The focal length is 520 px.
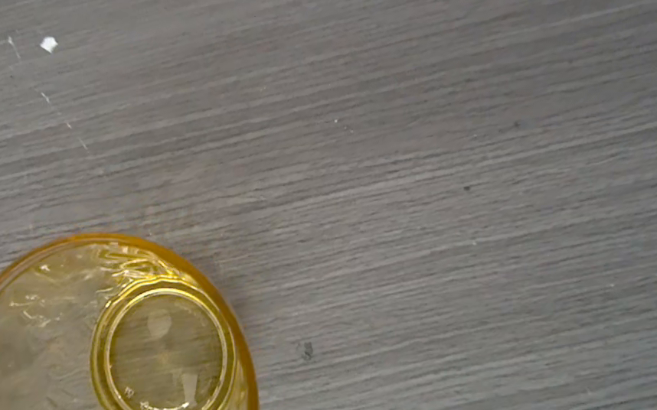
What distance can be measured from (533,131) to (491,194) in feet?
0.105

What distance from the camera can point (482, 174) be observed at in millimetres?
236

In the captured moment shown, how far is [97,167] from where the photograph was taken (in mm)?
219

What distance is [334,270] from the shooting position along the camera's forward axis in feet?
0.736

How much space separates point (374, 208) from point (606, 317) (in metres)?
0.098

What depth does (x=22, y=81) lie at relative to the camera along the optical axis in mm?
221

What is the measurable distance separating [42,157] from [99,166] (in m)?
0.028

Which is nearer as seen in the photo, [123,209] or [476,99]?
[123,209]

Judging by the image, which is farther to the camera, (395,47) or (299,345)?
(395,47)

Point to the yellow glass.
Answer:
(72,398)

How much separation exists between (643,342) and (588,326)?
21mm

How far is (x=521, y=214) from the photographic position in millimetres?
236

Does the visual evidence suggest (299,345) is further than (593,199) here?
No

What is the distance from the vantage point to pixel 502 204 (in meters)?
0.235

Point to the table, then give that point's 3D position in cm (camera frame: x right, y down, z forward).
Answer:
[478, 73], at (6.3, -5.5, 24.2)

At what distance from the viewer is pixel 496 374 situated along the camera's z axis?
0.741 ft

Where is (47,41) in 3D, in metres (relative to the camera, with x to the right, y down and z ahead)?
(-0.136, -0.075, 0.224)

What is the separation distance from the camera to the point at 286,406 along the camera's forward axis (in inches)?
8.48

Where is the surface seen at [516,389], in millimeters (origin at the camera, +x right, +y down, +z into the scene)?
(71, 68, 226)
